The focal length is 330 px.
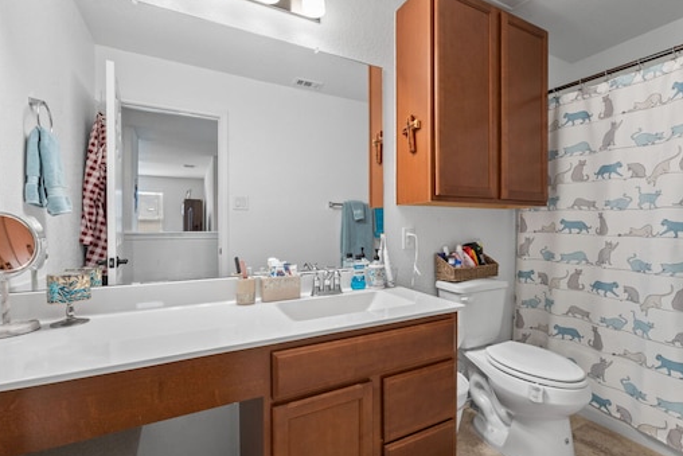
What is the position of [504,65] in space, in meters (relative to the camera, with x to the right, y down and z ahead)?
(0.84, -0.83, 1.63)

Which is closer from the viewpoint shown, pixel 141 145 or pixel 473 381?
pixel 141 145

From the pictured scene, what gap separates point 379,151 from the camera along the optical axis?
1.75m

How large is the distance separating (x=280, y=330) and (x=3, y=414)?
22.7 inches

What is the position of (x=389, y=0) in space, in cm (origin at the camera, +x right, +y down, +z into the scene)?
(26, -118, 173)

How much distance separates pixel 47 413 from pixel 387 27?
1.94m

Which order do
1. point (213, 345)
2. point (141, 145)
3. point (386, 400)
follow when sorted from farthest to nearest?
point (141, 145)
point (386, 400)
point (213, 345)

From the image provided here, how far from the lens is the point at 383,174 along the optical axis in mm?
1767

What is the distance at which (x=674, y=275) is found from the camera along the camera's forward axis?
1432mm

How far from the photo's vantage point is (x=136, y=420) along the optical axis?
2.72 feet

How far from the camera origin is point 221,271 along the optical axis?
1414 millimetres

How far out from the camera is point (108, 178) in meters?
1.25

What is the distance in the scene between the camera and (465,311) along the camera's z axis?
5.69 ft

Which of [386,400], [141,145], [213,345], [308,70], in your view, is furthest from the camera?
[308,70]

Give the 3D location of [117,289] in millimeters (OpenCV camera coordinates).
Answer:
(-791, 225, 1265)

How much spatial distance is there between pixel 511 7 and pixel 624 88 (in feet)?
2.51

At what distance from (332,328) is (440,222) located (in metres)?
1.11

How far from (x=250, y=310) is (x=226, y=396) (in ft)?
1.29

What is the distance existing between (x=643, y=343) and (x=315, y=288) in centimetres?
169

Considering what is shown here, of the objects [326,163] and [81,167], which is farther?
[326,163]

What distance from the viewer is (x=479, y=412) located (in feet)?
5.84

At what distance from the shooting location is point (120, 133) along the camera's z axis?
4.24 feet

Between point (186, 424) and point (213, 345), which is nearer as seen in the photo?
point (213, 345)
